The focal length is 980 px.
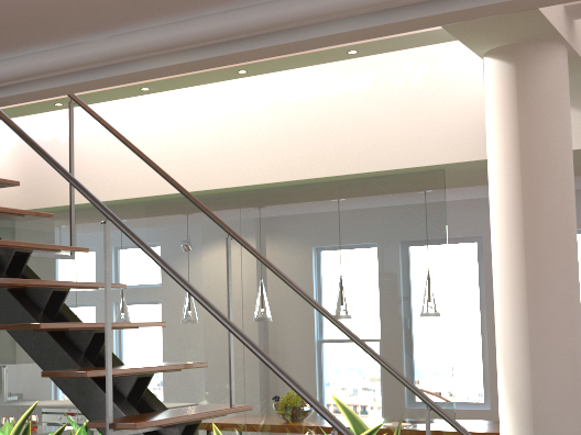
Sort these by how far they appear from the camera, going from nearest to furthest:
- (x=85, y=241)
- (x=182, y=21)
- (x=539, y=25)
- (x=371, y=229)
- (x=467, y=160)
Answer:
1. (x=182, y=21)
2. (x=539, y=25)
3. (x=467, y=160)
4. (x=371, y=229)
5. (x=85, y=241)

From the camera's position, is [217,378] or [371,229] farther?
[217,378]

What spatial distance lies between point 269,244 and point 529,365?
200 cm

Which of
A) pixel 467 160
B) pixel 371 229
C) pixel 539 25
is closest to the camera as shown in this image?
pixel 539 25

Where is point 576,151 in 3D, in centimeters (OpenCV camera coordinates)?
(132, -31, 464)

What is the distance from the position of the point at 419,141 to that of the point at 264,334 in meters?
1.38

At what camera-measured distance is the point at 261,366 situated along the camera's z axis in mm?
5403

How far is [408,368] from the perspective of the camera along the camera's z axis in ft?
16.5

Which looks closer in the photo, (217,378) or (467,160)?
(467,160)

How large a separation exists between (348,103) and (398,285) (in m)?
0.98

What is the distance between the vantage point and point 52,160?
3.31m

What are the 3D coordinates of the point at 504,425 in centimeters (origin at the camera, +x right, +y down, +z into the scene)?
(84, 82, 387)

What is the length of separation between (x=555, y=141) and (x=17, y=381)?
3883 millimetres

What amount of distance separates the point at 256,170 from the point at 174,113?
0.66 m

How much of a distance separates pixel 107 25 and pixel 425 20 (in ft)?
2.90

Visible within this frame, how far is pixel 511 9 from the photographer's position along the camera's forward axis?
2.53 meters

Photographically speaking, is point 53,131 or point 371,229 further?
point 53,131

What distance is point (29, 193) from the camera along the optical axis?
610 cm

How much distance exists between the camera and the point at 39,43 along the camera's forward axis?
2893mm

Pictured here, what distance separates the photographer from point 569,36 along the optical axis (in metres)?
3.98

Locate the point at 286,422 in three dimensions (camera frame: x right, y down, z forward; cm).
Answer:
(-2, 112, 530)

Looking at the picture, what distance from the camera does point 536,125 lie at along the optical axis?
3.87 meters

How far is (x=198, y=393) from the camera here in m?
5.57
